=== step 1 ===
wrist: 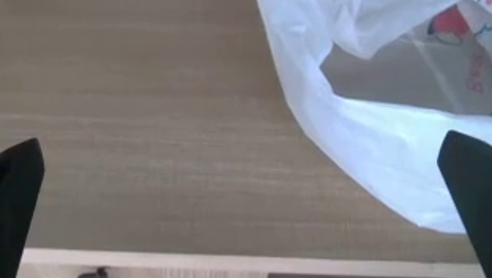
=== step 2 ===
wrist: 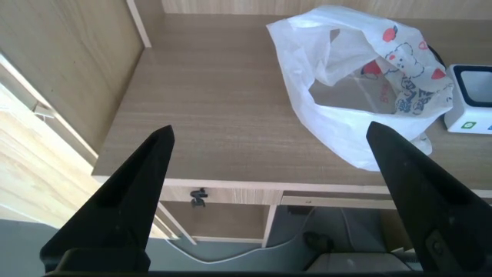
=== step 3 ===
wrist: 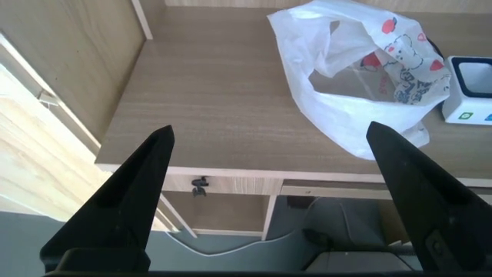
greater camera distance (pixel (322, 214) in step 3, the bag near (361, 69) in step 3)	pixel (322, 214) in step 3
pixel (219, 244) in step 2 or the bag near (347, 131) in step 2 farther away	pixel (219, 244) in step 2
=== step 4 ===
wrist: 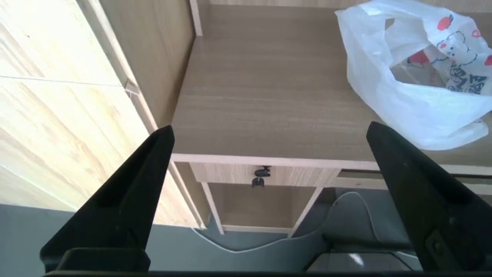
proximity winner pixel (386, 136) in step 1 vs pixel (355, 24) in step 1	pixel (386, 136) in step 1
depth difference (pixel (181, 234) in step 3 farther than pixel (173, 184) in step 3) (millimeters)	521
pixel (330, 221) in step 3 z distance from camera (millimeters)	1023
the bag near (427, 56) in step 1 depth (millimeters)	536
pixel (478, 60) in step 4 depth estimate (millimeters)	454
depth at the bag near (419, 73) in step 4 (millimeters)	522
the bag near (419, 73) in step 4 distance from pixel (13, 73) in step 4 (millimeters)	707
